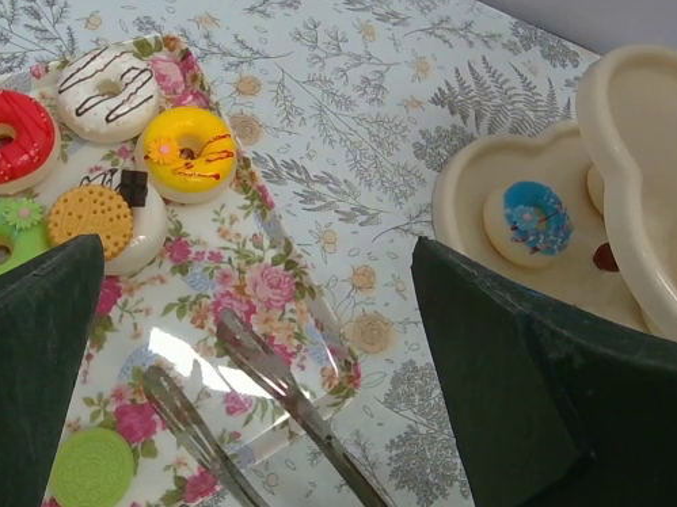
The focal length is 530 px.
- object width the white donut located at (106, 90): 6.6 centimetres.
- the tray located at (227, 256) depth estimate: 36.4 centimetres.
